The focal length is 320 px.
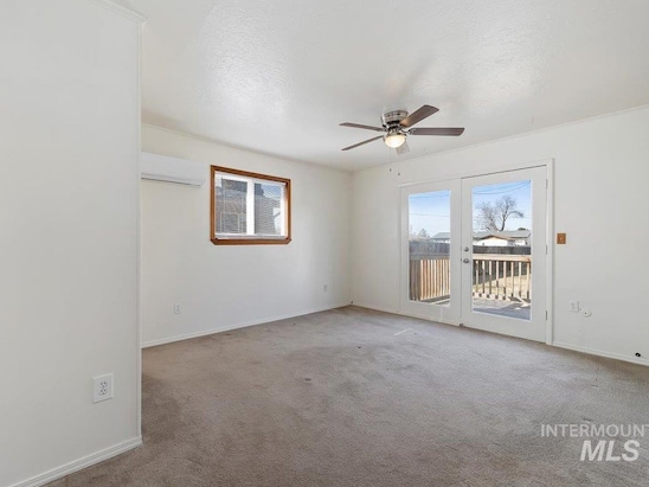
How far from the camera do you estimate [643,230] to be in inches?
129

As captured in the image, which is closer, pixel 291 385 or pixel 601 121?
pixel 291 385

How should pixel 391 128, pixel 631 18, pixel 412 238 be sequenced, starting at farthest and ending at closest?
pixel 412 238
pixel 391 128
pixel 631 18

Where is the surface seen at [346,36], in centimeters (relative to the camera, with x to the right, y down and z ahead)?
(13, -132, 204)

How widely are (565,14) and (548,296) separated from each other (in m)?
2.97

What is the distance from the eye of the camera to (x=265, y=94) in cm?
280

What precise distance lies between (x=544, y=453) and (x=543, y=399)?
76 cm

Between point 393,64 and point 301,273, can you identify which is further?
point 301,273

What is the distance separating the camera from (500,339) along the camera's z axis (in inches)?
157

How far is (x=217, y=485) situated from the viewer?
1.52 meters

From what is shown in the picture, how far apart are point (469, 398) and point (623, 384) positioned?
1414 mm

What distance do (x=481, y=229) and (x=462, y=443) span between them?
3101mm

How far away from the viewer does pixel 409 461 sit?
1.75 meters

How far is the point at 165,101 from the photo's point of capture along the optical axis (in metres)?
2.92

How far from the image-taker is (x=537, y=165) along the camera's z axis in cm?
391

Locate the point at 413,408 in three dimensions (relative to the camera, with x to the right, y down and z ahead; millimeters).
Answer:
(631, 1177, 2321)

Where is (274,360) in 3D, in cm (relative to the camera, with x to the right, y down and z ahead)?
(-51, 117, 317)

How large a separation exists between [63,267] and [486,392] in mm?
2984

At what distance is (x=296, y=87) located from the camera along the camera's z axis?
2.68 m

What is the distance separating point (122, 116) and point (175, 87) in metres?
1.09

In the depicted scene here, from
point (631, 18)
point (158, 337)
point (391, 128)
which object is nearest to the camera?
point (631, 18)

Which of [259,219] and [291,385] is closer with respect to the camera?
[291,385]

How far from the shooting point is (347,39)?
81.7 inches
